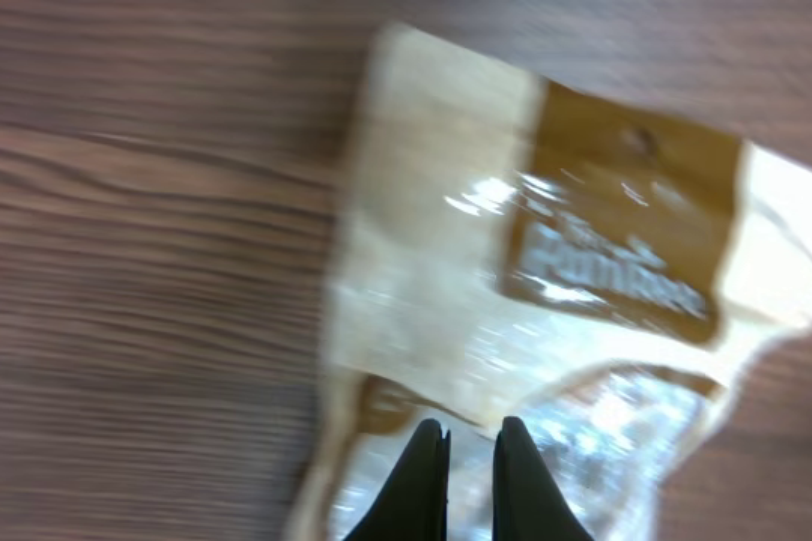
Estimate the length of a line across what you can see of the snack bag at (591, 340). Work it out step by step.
Physical size ≈ 14.5 cm
Edge pixels: (331, 280), (741, 375)
Size in the image = √((741 − 331)² + (375 − 280)²) = 421 px
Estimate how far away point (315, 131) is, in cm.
14.2
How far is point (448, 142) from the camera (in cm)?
14.2
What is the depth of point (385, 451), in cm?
16.2
